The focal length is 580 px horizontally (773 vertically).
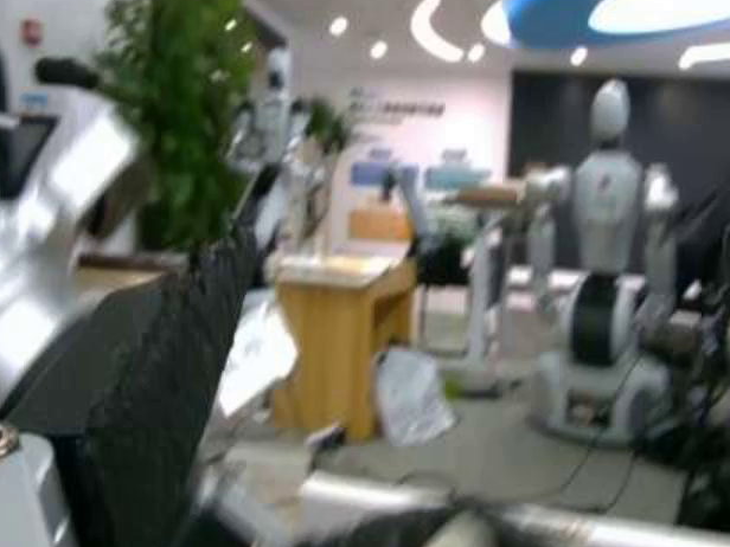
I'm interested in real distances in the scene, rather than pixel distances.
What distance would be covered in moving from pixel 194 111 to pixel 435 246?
4.639 ft

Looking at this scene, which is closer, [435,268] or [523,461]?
[523,461]

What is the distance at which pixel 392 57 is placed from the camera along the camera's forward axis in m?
6.301

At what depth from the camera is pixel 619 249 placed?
223.7 centimetres

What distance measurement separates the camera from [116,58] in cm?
307.4

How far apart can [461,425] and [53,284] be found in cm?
206.0

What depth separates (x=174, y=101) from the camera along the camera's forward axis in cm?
317.0

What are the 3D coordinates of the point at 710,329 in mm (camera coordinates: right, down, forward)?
(1703, 211, 2638)

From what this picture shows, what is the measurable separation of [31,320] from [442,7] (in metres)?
6.129

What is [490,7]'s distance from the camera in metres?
5.863

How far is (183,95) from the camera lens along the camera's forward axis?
319.2cm

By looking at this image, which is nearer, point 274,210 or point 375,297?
point 375,297

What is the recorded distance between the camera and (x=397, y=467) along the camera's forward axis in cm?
189.3

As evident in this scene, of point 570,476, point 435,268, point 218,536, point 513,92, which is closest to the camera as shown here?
point 218,536

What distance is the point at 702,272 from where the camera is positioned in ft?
7.975

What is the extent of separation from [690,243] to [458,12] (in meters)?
4.117

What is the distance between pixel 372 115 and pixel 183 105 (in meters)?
3.578

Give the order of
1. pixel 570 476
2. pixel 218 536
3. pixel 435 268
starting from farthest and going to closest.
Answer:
pixel 435 268 → pixel 570 476 → pixel 218 536

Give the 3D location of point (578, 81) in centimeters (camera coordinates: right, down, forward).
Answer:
(243.6, -165.0, 624.0)

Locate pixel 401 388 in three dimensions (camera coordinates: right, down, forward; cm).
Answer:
(14.0, 31.4, 212.3)

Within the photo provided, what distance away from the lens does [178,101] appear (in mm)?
3176

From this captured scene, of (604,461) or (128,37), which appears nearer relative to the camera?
(604,461)

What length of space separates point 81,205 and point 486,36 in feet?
21.271
